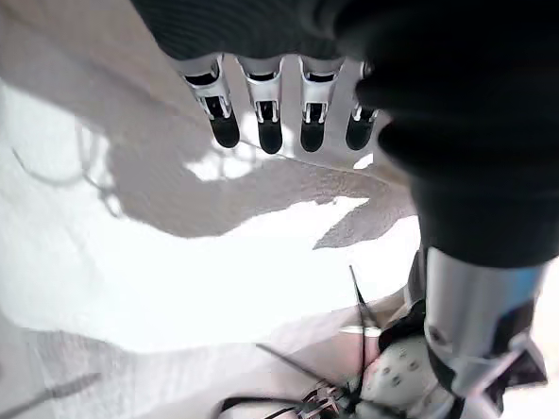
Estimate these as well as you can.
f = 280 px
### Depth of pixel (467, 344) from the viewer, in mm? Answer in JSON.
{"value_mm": 108}

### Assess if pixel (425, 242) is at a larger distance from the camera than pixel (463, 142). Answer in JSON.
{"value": true}

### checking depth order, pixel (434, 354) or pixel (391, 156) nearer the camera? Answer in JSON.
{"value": "pixel (391, 156)"}

